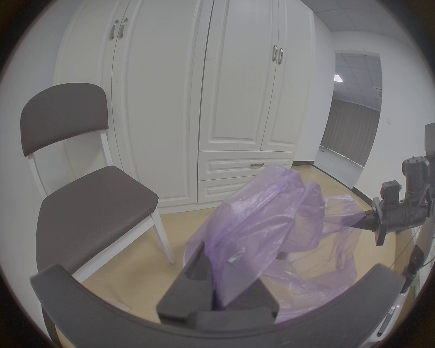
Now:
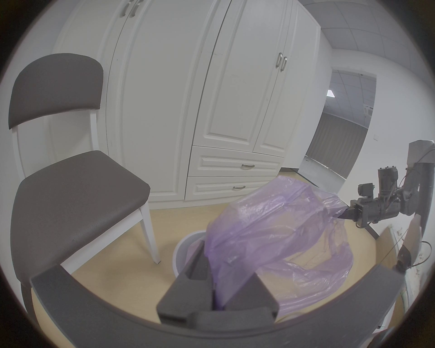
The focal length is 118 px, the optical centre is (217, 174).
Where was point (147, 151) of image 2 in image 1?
[157, 161]
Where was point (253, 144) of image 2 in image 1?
[260, 142]
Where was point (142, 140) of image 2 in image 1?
[151, 151]
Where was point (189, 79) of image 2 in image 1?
[187, 89]
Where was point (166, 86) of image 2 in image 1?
[165, 99]
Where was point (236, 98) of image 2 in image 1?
[236, 99]
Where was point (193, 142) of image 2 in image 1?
[199, 147]
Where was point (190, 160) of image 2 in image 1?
[198, 165]
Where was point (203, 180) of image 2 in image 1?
[213, 182]
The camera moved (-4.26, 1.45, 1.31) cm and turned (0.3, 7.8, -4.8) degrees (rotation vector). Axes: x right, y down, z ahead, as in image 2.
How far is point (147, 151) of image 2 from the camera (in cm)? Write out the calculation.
In image 1: (157, 161)
Lens distortion: too large to triangulate
Depth by eye ~ 49.1 cm
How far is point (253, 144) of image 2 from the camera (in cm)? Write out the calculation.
In image 1: (260, 142)
Lens distortion: small
Without the rotation = (260, 142) rotated by (-0.3, -7.8, 4.8) degrees = (245, 147)
Shift in x = 245 - 253 = -8 px, too small to triangulate
Depth by eye ~ 71.5 cm
